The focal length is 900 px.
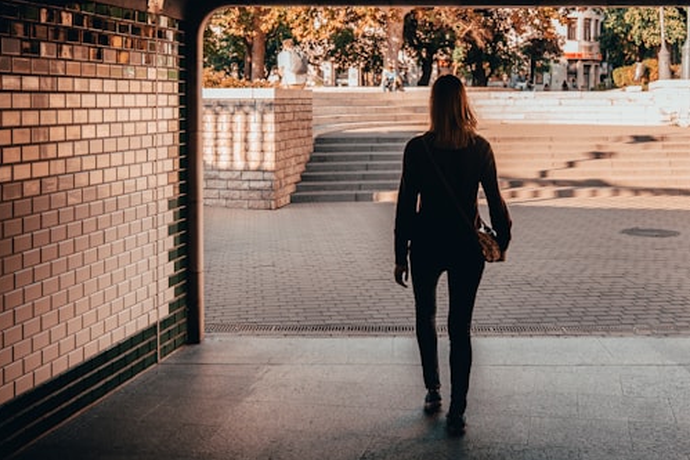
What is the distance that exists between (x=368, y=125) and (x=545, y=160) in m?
5.83

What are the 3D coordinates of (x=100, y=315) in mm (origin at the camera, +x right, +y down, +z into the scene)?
(-1579, 546, 6316)

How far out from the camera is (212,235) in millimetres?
14428

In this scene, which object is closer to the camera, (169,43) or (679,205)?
(169,43)

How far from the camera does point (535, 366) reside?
6.65 meters

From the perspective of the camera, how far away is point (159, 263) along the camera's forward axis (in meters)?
7.15

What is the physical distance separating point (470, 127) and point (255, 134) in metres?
13.0

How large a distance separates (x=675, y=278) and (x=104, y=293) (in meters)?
6.46

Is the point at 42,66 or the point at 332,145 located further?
the point at 332,145

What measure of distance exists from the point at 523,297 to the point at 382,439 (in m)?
4.20

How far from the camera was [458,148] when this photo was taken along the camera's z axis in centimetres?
500

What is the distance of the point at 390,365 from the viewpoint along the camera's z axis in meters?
6.84

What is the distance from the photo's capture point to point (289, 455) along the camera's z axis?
5.16m

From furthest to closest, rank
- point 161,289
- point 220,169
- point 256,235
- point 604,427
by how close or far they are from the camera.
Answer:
point 220,169 > point 256,235 > point 161,289 > point 604,427

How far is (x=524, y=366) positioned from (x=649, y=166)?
1492 cm

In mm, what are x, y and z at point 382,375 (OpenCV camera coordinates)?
(284, 1034, 6609)

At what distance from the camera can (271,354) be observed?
730cm

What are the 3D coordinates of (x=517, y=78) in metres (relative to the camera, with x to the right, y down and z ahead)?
(13.41, -11.83, 68.28)

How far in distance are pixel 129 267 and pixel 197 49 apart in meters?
1.98

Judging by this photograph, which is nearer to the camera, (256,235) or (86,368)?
(86,368)

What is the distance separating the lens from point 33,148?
558cm

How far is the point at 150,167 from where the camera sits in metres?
6.97

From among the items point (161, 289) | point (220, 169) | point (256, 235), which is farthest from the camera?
point (220, 169)
